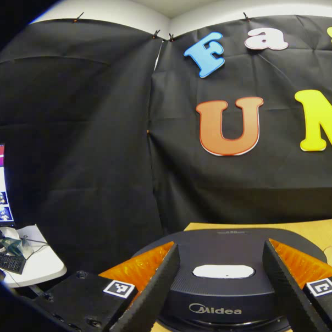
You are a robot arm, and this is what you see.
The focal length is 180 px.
Compute the depth of the surface at (254,160) in camera coordinates. Report lengths in inches. Leave out the unit.
Answer:
24.5
Which would the camera see as farther away: the surface at (115,198) or the surface at (82,109)?
Answer:
surface at (115,198)
Estimate, in the real 3D scene, the distance from the surface at (180,85) to the surface at (115,198). Report lengths in inches. Leave out the unit.
Answer:
27.9
Depth of the surface at (180,85) from the viewer in inches? Leave out the unit.
Answer:
32.5
Checking: how far is the surface at (249,53) from my camera right now in inches? Leave out the unit.
Answer:
23.9
Give me the depth of the surface at (141,157). Report lengths in inches. Leave out the unit.
Answer:
35.0
